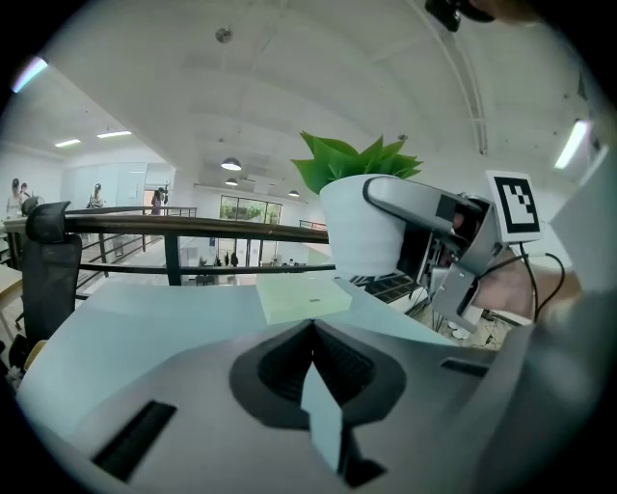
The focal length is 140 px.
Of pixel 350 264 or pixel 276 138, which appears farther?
pixel 276 138

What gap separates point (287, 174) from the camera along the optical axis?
6.102 meters

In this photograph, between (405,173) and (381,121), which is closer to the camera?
(405,173)

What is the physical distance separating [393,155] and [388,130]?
4.146 metres

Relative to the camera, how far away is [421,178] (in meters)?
2.969

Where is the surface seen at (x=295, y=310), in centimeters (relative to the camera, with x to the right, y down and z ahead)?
(-4.2, 18.8, 42.3)

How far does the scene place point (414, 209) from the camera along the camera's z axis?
0.322ft

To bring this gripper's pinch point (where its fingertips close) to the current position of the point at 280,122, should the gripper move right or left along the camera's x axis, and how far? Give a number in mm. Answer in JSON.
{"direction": "left", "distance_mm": 752}

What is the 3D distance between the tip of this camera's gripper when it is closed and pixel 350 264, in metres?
0.064

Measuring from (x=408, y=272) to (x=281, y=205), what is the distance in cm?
760.7

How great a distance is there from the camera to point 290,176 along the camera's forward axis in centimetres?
610.8

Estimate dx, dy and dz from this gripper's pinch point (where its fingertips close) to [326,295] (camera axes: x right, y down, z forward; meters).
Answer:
(0.054, 0.116, 0.397)

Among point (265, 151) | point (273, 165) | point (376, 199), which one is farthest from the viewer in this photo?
point (273, 165)

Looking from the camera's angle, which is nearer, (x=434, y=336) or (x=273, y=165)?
(x=434, y=336)

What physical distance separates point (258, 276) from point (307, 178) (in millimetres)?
488

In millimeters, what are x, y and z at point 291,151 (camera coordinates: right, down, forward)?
(-598, -3312, 4410)

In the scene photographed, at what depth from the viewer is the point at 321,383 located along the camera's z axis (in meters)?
0.236

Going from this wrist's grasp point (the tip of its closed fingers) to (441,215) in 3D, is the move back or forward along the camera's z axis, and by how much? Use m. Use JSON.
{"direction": "back", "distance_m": 0.020}

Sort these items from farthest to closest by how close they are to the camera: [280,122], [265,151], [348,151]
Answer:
[265,151] → [280,122] → [348,151]

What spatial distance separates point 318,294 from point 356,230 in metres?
0.412

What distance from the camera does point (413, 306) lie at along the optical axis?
1835 millimetres

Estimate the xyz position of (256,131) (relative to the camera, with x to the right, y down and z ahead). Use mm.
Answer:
(-1479, -3322, 3331)

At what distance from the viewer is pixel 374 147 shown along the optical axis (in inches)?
5.05

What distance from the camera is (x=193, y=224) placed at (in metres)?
0.496

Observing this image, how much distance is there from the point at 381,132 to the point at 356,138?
0.719 metres

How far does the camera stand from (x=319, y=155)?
0.139 metres

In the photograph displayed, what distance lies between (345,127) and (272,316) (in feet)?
14.037
